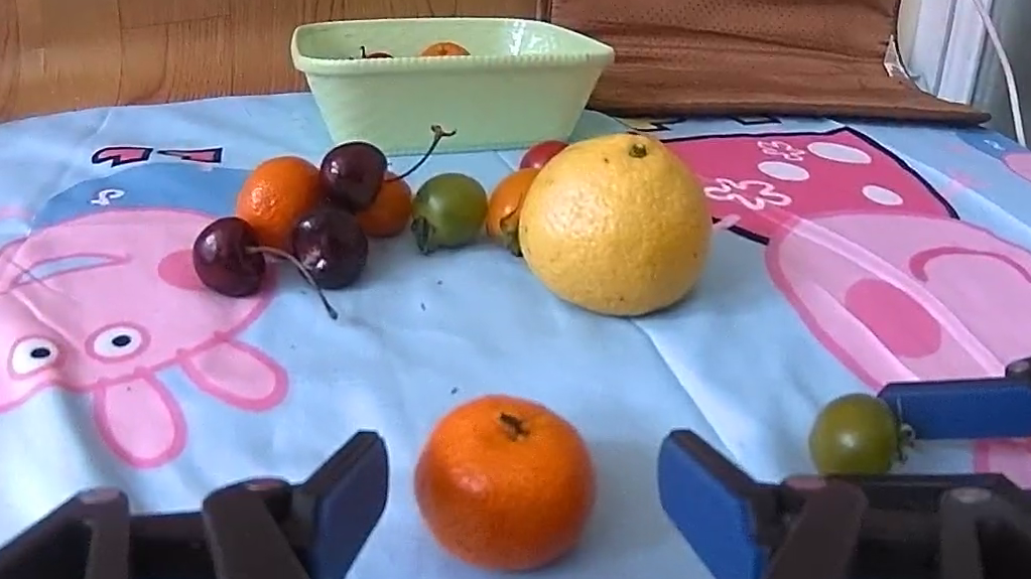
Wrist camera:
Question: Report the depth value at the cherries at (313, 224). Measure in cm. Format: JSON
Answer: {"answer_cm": 25.9}

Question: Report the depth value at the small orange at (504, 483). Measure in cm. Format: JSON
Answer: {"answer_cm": 15.5}

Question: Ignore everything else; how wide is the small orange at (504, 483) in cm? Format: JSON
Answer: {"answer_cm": 4.1}

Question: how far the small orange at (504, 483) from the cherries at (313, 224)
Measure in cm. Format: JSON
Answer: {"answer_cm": 14.1}

